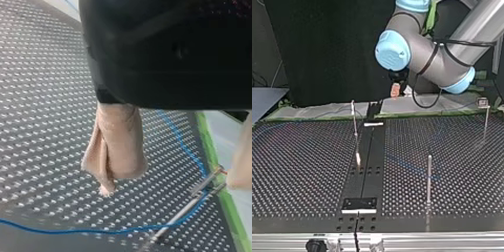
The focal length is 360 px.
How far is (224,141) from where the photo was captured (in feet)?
3.248

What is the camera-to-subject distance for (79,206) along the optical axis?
1.648ft

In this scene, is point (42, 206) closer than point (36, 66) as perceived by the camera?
Yes

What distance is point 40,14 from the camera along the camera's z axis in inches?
34.66

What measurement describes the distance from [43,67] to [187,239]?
420 millimetres

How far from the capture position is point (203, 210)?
668 millimetres

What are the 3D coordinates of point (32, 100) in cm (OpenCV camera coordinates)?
(-15.4, -4.2, 62.1)

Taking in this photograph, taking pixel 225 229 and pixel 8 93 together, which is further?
pixel 225 229

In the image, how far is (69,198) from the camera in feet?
1.652

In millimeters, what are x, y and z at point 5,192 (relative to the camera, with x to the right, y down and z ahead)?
(-146, 82, 454)

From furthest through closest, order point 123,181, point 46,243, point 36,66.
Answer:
point 36,66
point 123,181
point 46,243

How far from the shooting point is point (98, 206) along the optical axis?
0.523 metres

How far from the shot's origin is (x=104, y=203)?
1.754ft

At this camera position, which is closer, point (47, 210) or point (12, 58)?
point (47, 210)

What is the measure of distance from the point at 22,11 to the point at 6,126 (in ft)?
1.303

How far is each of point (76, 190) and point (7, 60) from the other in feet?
0.938

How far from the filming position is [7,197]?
1.479ft

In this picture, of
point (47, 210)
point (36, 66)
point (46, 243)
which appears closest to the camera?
point (46, 243)

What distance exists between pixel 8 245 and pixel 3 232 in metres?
0.016

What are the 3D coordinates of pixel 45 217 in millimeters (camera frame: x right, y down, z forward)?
(-100, 115, 458)

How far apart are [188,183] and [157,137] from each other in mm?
126

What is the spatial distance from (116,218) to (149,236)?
0.192ft

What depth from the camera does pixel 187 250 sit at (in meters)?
0.560
